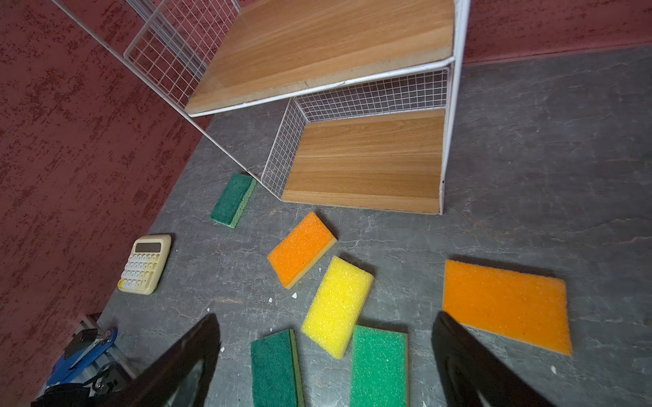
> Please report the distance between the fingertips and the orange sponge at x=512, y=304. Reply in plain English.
approx 28.0cm
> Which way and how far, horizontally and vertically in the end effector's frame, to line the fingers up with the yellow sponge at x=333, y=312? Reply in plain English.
Go 2.0cm right and 19.9cm down.
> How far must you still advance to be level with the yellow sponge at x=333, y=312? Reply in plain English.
Close to 16.2cm.
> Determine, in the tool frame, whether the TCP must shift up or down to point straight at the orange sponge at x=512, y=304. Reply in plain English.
Move the gripper down.
